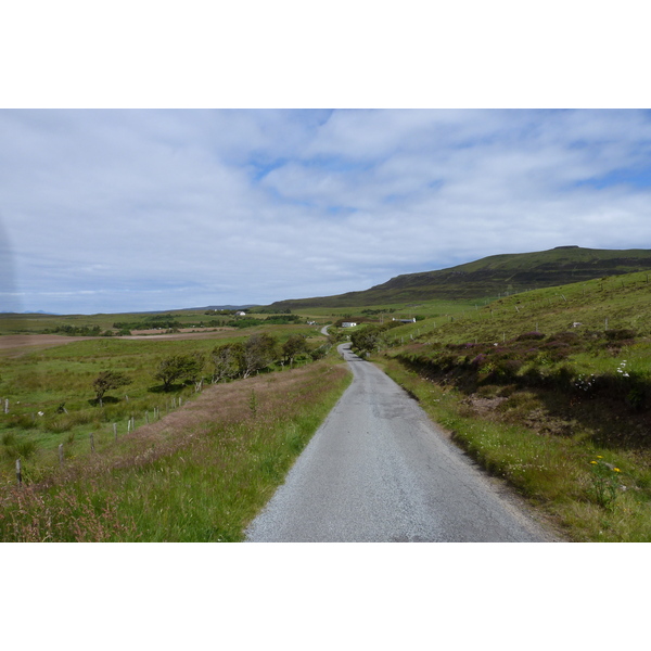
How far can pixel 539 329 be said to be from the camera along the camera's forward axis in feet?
108

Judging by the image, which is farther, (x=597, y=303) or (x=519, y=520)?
(x=597, y=303)

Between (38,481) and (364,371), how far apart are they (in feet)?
126

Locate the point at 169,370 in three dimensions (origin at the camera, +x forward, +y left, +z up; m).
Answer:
(46.12, 21.87, -6.32)

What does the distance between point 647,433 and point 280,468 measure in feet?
31.3

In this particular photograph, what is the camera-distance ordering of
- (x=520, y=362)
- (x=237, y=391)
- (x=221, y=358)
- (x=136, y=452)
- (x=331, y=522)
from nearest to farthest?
1. (x=331, y=522)
2. (x=136, y=452)
3. (x=520, y=362)
4. (x=237, y=391)
5. (x=221, y=358)

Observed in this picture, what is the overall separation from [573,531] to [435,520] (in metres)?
2.17

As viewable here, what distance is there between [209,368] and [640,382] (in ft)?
187

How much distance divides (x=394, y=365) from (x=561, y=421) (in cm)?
3741

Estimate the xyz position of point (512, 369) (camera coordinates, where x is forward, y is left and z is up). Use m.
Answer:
(16.94, -9.65, -2.27)

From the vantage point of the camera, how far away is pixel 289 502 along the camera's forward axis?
6.80 meters

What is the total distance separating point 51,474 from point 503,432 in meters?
13.2

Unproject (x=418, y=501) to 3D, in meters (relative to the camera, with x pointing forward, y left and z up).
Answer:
(6.97, -1.97, -3.74)

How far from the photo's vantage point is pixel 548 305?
191ft

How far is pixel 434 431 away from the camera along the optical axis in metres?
13.8

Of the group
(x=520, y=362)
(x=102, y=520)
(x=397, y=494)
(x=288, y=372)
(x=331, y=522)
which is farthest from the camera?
(x=288, y=372)

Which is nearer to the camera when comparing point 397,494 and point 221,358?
point 397,494

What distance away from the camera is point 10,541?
176 inches

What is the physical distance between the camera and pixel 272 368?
208ft

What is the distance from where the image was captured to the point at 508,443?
1005 cm

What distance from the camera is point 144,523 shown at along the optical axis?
16.2ft

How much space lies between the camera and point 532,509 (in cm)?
642

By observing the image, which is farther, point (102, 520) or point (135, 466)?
point (135, 466)
